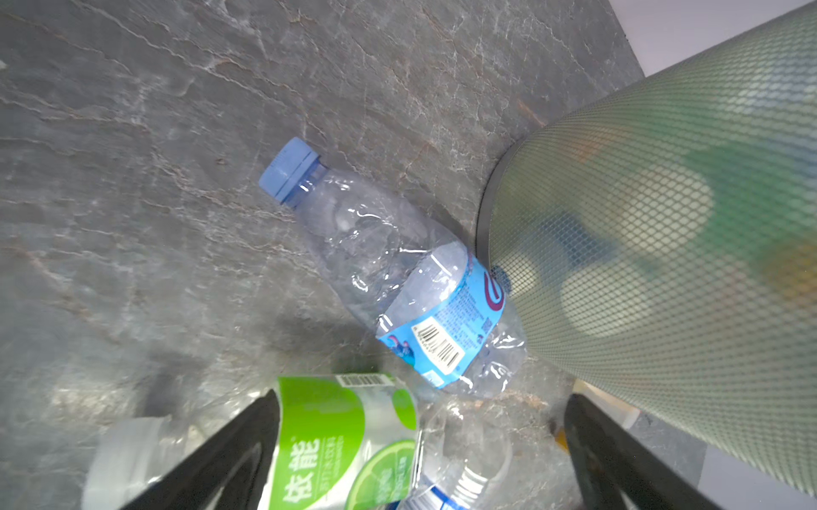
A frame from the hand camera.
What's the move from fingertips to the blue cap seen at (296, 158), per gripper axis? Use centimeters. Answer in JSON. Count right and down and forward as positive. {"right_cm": -5.6, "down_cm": -6.3, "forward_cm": 8.4}
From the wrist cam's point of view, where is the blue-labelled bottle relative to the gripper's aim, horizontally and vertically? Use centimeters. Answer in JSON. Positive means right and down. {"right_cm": -0.4, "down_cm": -0.5}
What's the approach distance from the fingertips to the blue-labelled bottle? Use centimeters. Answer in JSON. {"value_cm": 7.8}
